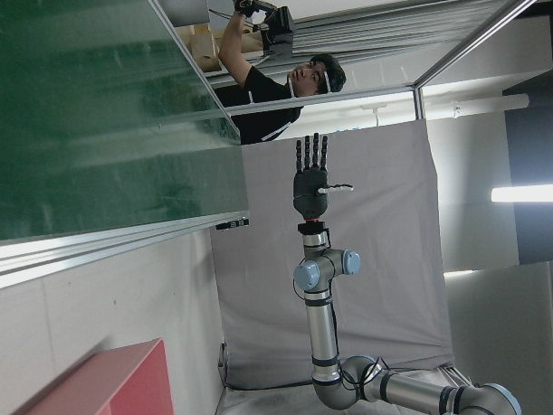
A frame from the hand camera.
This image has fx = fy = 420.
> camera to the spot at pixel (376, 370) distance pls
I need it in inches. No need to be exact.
Around 51 inches.
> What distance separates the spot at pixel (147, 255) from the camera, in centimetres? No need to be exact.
Around 95 centimetres.
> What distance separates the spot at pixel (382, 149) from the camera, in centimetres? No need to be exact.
Around 170 centimetres.
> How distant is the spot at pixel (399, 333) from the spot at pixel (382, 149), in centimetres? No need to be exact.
Around 76 centimetres.
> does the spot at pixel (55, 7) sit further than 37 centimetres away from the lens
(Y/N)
N.
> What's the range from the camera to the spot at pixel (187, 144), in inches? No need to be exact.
Around 23 inches.
